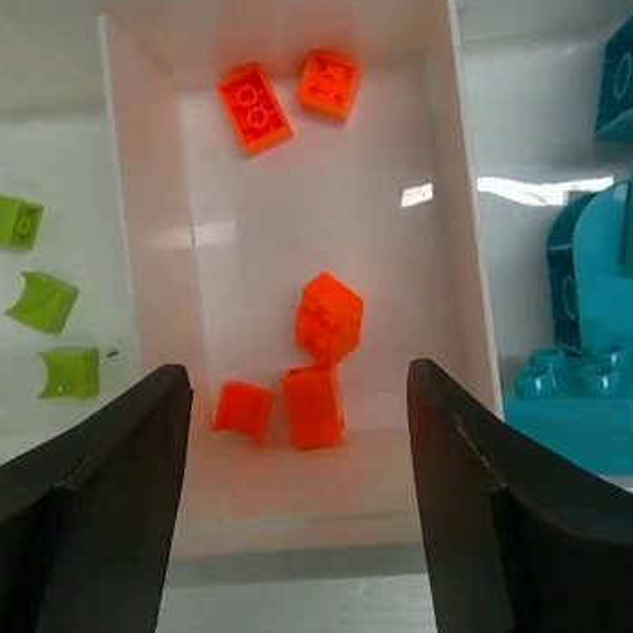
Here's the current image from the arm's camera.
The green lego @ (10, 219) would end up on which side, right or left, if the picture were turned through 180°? right
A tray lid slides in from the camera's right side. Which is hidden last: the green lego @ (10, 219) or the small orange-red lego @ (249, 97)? the green lego
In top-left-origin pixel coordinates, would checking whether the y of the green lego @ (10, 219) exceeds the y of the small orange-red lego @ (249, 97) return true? yes
